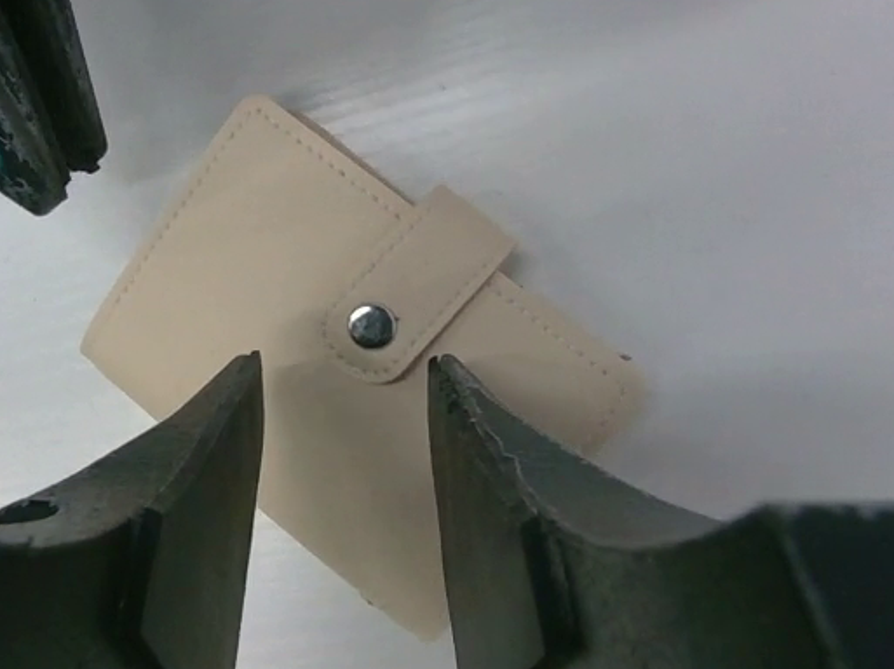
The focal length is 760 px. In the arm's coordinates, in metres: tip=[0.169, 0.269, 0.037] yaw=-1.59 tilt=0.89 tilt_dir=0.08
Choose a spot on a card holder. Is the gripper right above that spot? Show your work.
Card holder: pixel (297, 267)
Going straight down, the gripper lands at: (349, 362)
Offset right in the picture ~ -0.011 m
Offset up in the picture ~ 0.021 m
Picture right, in the arm's axes = (cos(yaw), sin(yaw)) = (cos(-1.59), sin(-1.59)) = (-0.019, -1.000)
Picture up, in the arm's axes = (-sin(yaw), cos(yaw)) = (1.000, -0.019)
Move = offset right * picture right + offset up * picture up = -0.011 * (-0.019, -1.000) + 0.021 * (1.000, -0.019) = (0.021, 0.011) m
New position = tip + move = (0.169, 0.269) + (0.021, 0.011) = (0.190, 0.280) m
Length of the move = sqrt(0.021**2 + 0.011**2) = 0.024 m
Lined up (within 0.02 m)? 0.024 >= 0.02, so no
